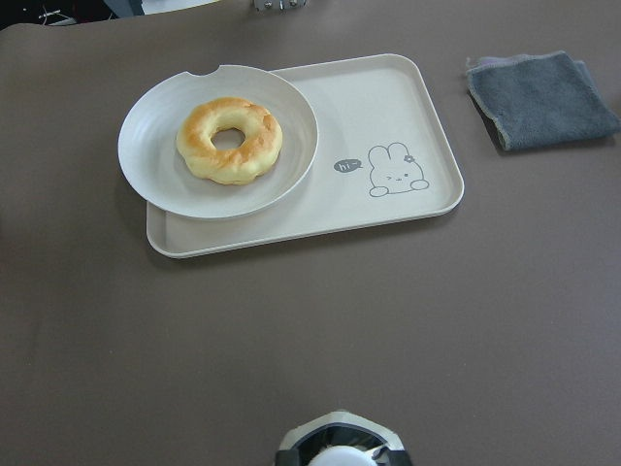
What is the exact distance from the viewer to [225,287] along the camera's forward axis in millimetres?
407

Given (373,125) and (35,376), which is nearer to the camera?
(35,376)

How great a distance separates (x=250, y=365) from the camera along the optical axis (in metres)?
0.373

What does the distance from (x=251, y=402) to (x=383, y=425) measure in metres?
0.104

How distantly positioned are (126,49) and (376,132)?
34.0cm

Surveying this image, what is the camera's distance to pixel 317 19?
22.82 inches

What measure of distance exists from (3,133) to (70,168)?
108mm

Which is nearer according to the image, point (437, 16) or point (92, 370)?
point (92, 370)

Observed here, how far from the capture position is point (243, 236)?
428mm

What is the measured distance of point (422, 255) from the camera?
41.3cm

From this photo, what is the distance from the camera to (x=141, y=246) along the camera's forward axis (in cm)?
43.2

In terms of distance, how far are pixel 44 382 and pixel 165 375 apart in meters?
0.102

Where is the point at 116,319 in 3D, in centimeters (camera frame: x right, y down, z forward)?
(-17.1, 7.4, 39.8)

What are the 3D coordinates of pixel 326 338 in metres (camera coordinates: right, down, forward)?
(0.013, 0.087, 0.381)

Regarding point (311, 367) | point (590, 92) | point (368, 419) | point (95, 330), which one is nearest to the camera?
point (368, 419)

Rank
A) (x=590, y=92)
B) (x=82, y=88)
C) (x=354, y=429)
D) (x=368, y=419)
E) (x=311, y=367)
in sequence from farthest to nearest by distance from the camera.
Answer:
(x=82, y=88) > (x=590, y=92) > (x=311, y=367) > (x=368, y=419) > (x=354, y=429)

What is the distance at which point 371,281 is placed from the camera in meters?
0.404

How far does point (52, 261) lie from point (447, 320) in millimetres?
368

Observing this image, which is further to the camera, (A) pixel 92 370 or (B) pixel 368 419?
(A) pixel 92 370

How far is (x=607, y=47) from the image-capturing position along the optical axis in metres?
0.531

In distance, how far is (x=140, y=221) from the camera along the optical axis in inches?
17.55

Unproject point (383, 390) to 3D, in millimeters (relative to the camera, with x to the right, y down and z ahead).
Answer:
(58, 123, 358)

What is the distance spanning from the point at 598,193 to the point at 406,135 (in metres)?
0.194
